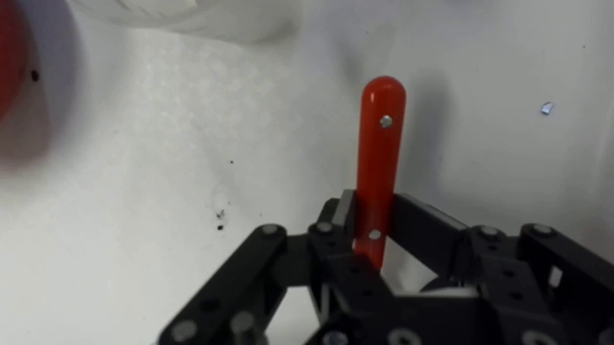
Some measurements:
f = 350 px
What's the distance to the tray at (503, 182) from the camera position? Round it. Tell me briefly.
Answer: Somewhere near 17 cm.
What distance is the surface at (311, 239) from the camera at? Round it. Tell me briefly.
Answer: About 12 cm.
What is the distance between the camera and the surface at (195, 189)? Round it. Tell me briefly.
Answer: Depth: 21 cm.
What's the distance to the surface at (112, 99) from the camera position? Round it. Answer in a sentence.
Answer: Its depth is about 20 cm.
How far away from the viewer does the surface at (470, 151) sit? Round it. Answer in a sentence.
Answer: The surface at (470, 151) sits about 17 cm away.
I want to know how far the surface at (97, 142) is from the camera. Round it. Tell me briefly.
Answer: Roughly 21 cm.
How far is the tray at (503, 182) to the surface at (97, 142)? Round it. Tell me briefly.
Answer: roughly 23 cm
